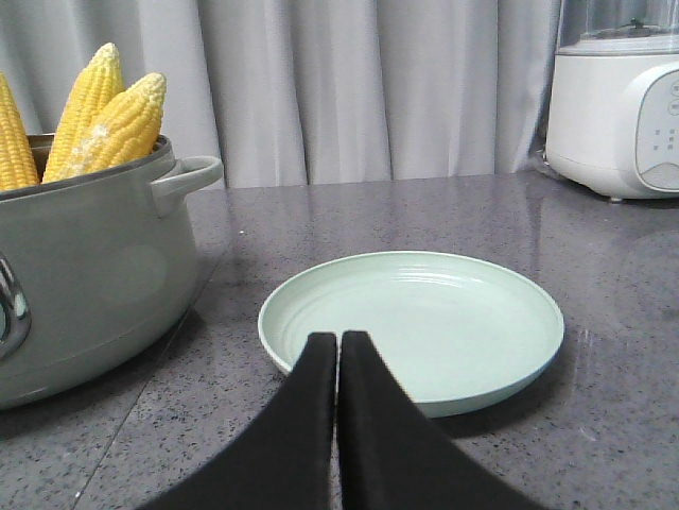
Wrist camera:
Looking through the wrist camera, on which side of the gripper would you find the corn: left or right?
Answer: Left
If someone wants to set a spoon beside the corn on the same side as the gripper, which side, left or right, in the camera's view should they use?
Answer: Right
